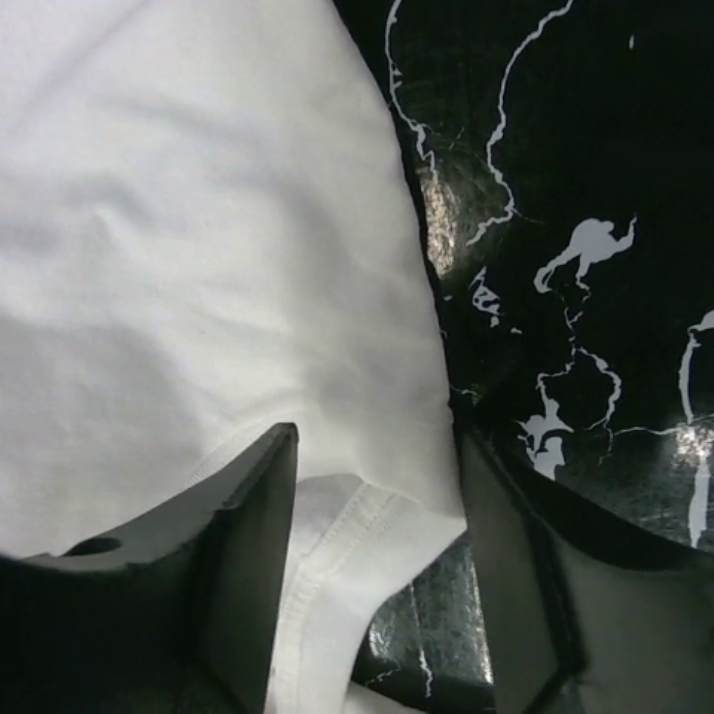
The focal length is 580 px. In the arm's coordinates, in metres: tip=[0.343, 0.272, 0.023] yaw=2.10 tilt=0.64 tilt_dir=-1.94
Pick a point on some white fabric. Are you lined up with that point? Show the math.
White fabric: pixel (164, 267)
Going straight down, the gripper lands at: (379, 436)
Error right in the picture ≈ -0.068 m
Error up in the picture ≈ 0.039 m
Picture right, in the arm's axes = (cos(yaw), sin(yaw)) = (cos(2.10), sin(2.10)) = (-0.505, 0.863)
Picture up, in the arm's axes = (-sin(yaw), cos(yaw)) = (-0.863, -0.505)
Move = error right * picture right + error up * picture up = -0.068 * (-0.505, 0.863) + 0.039 * (-0.863, -0.505) = (0.001, -0.078) m
Target = tip + move = (0.343, 0.272) + (0.001, -0.078) = (0.344, 0.194) m
Length of the move = sqrt(0.001^2 + (-0.078)^2) = 0.078 m
Lined up (within 0.02 m)? 0.078 >= 0.02, so no
